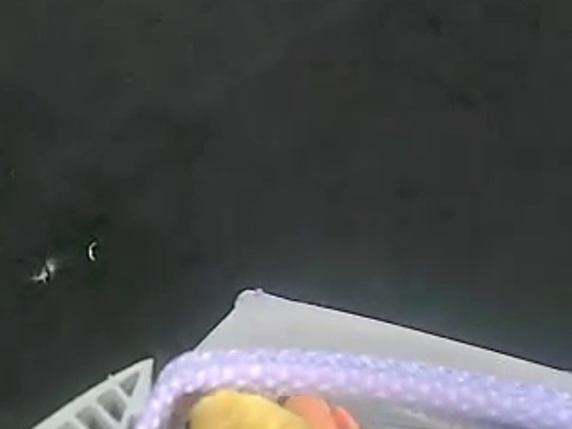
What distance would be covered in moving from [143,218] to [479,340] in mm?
130

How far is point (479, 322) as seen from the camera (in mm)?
305

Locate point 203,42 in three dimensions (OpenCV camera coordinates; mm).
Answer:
(-28, -58, 286)

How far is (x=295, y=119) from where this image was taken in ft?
0.958

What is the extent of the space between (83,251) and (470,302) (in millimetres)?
140

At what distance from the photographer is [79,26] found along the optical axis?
0.274 meters

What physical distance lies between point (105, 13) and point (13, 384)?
0.124 m

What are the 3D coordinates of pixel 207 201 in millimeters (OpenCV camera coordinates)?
(-27, -4, 280)

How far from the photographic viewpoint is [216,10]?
0.946 feet

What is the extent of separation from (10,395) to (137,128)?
0.095 metres

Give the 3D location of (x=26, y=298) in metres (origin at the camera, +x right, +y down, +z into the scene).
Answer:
(-0.082, 0.026, 0.258)

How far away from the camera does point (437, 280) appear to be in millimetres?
302

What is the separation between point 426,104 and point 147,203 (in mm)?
109

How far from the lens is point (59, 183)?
0.872 feet

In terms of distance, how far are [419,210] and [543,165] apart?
0.055m

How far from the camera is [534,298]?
12.32 inches

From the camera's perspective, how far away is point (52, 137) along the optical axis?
26.7 cm

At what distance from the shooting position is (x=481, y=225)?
0.310m
